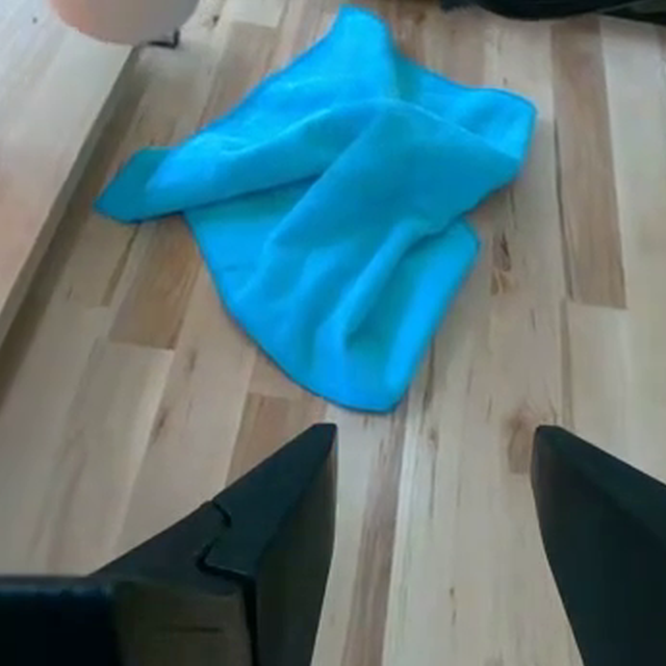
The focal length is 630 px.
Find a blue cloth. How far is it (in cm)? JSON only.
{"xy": [322, 187], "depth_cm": 37.6}
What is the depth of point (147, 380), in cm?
33.8
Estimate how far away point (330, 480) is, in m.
0.10
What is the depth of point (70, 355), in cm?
34.0
